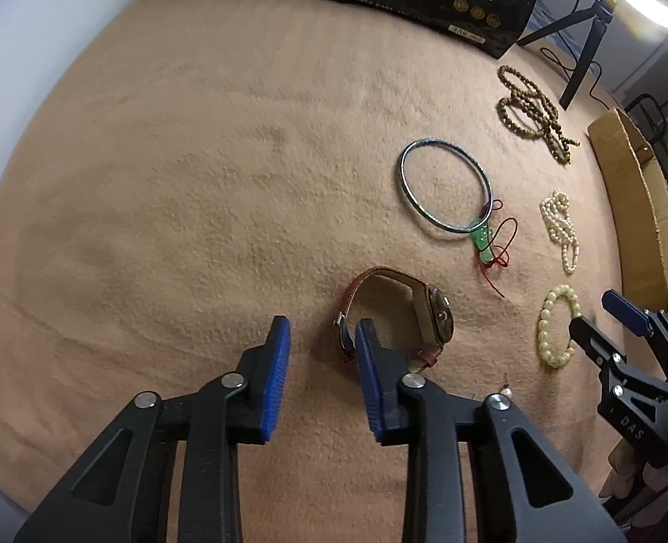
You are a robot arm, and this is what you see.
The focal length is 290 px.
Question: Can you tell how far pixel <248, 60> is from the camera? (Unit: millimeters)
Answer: About 171 mm.

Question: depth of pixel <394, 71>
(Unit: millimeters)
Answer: About 191 mm.

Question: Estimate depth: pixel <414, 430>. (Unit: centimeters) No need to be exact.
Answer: About 7 cm.

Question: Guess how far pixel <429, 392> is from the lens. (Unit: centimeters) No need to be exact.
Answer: About 7 cm.

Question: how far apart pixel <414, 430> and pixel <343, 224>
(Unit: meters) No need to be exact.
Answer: About 0.11 m.

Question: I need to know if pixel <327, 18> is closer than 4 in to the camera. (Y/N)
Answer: N.

